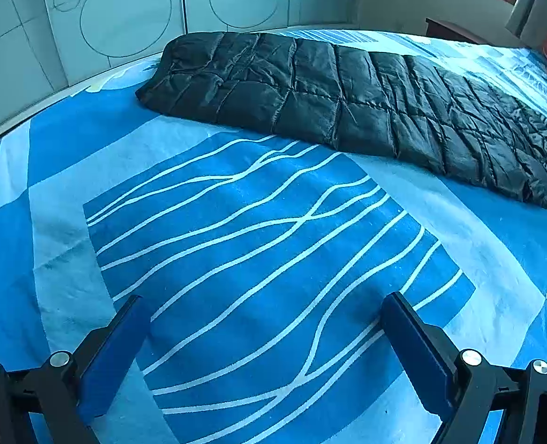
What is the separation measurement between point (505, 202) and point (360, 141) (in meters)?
0.11

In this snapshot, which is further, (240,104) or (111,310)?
(240,104)

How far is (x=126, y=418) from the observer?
0.248 ft

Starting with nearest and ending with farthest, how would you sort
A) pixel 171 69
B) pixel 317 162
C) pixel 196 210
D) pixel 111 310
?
1. pixel 111 310
2. pixel 196 210
3. pixel 317 162
4. pixel 171 69

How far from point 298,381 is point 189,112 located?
0.534 feet

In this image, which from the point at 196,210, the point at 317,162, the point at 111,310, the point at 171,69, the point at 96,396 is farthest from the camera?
the point at 171,69

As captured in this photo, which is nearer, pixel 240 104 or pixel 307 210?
pixel 307 210

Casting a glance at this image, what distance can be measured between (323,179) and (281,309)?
0.07 meters

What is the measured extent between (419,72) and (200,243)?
23.6cm

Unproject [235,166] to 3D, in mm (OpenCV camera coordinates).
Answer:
(-20, -29, 148)

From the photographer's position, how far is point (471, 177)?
148 mm

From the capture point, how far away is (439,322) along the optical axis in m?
0.10

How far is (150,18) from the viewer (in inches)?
43.67

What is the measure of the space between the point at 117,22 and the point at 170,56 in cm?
137.8

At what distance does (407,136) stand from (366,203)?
0.189 ft

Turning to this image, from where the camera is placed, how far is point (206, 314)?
0.338ft

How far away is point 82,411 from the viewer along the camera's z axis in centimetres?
5.1

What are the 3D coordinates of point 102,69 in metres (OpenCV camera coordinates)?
(-0.901, -0.809, 1.165)

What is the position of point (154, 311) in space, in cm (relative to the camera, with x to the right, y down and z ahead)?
(-4.7, 3.5, 10.2)

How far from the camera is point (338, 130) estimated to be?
159 millimetres

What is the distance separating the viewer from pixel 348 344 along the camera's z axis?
99 millimetres

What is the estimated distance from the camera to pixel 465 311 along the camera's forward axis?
0.11 metres

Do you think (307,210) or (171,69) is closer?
(307,210)
